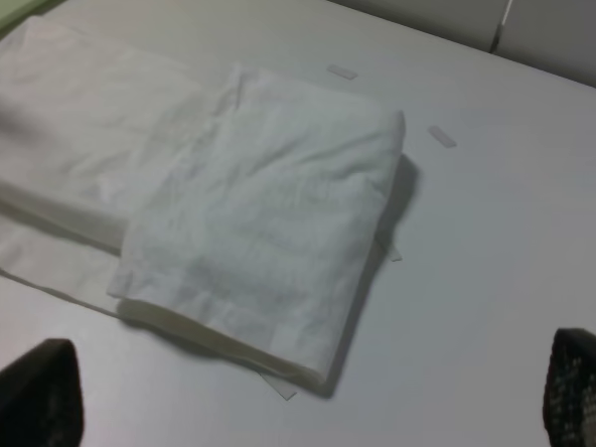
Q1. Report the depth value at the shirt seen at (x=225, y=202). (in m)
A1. 0.393 metres

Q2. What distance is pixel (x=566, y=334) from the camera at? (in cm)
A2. 11.3 centimetres

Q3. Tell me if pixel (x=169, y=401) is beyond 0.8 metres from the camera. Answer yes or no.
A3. no

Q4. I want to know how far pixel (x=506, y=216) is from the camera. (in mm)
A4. 481 millimetres

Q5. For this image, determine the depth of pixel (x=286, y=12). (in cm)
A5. 66.1 centimetres

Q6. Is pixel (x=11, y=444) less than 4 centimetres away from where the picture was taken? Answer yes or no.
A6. no

